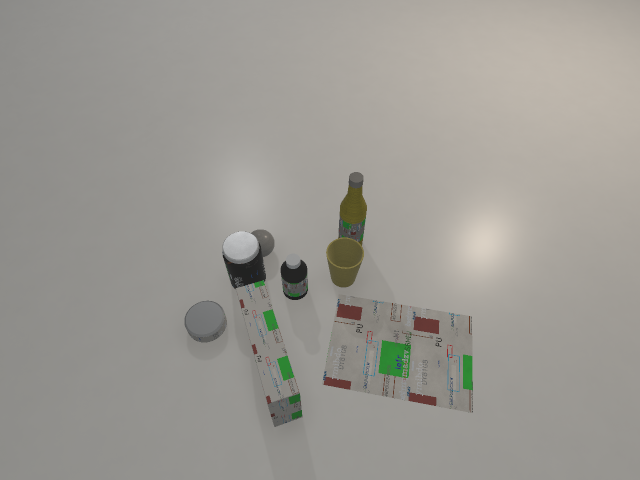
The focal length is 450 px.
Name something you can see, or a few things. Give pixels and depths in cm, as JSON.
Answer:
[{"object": "cup", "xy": [345, 258], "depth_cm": 104.4}, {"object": "bottle", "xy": [353, 210], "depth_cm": 97.2}]

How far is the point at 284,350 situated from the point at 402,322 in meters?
0.310

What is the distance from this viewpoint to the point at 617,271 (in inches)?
41.88

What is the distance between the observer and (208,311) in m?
0.961

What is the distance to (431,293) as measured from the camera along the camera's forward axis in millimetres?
1028

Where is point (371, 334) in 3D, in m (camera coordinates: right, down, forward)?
(0.110, 0.203, 0.968)

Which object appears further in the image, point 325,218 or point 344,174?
point 344,174

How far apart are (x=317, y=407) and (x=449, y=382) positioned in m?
0.269

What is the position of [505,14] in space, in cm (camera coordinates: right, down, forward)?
(72.6, -88.2, 176.6)

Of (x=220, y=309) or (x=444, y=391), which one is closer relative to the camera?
(x=444, y=391)

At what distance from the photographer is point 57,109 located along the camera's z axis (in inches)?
55.70

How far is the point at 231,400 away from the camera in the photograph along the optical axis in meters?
0.885

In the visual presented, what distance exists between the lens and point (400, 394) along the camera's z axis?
892 mm

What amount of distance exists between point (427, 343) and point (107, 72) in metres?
1.361

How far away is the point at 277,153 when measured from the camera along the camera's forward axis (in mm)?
1299

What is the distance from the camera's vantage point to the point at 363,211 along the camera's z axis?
983 mm

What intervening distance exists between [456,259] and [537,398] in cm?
34.4

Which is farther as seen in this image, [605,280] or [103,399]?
[605,280]
